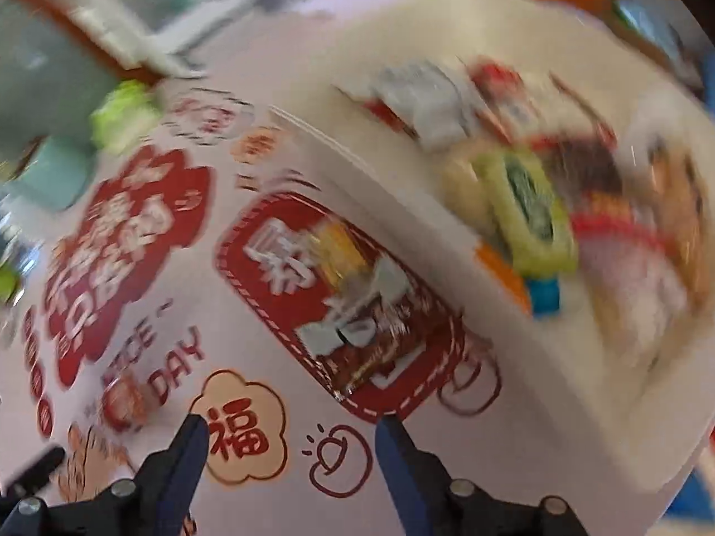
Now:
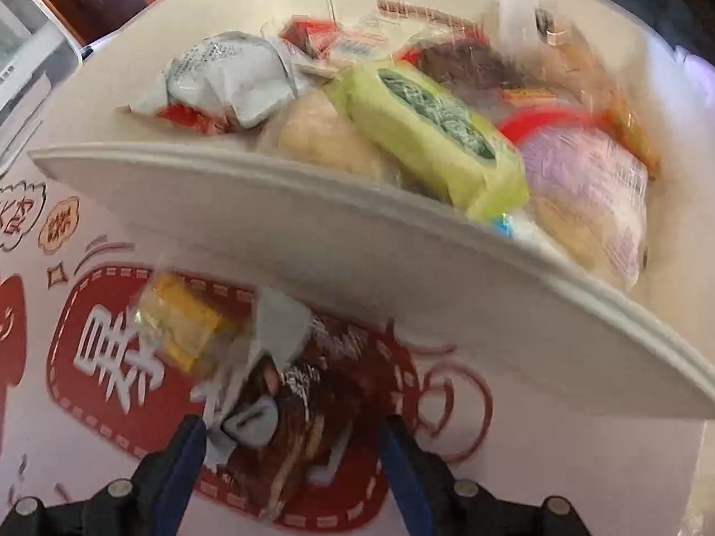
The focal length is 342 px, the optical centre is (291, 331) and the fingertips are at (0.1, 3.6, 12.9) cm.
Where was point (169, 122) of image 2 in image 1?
[369, 111]
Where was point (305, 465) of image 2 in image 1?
[374, 369]
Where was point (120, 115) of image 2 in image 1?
[332, 89]
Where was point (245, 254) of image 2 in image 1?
[388, 228]
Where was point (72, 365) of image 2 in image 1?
[242, 250]
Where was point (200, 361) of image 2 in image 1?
[339, 282]
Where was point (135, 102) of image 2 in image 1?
[346, 85]
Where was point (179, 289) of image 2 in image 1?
[345, 234]
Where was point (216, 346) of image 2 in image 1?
[354, 277]
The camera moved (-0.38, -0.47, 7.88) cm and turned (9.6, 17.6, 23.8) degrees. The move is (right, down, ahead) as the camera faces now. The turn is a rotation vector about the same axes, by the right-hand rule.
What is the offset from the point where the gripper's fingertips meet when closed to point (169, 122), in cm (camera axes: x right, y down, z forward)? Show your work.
Match in image 1: (369, 111)
Lens distortion: too large to triangulate
Estimated depth: about 18.8 cm
Right of the camera: about -8.2 cm
Down from the camera: about -14.1 cm
From the fingertips = (right, down, depth) - fingertips = (-8.2, -14.1, 18.8) - (0.1, 3.6, 12.9) = (-8.3, -17.7, 5.9) cm
Would closing now pinch that exact spot? no
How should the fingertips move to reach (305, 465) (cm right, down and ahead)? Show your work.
Match in image 1: (374, 369)
Lens distortion: too large to triangulate
Estimated depth: about 11.7 cm
Right of the camera: about 0.5 cm
Down from the camera: about 4.8 cm
From the fingertips = (right, down, depth) - fingertips = (0.5, 4.8, 11.7) - (0.1, 3.6, 12.9) = (0.4, 1.2, -1.2) cm
Would closing now pinch that exact spot? yes
